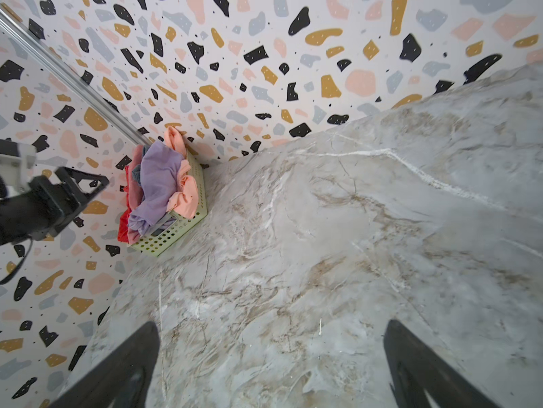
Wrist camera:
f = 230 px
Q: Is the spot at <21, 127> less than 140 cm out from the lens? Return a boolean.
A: true
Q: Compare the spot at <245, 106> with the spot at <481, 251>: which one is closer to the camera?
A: the spot at <481, 251>
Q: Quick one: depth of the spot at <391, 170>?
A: 36.7 cm
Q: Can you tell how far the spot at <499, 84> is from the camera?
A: 34.8 cm
